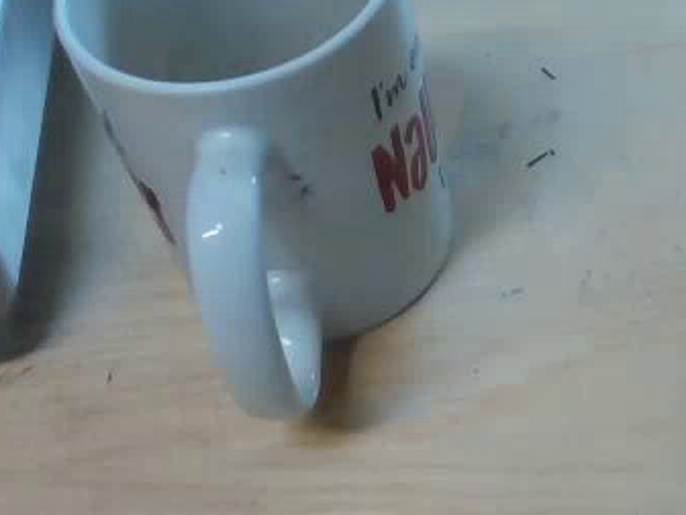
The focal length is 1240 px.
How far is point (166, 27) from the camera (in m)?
0.331
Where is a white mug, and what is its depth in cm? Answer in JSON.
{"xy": [239, 35], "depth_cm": 34.6}
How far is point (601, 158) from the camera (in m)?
0.380
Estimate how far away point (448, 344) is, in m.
0.346
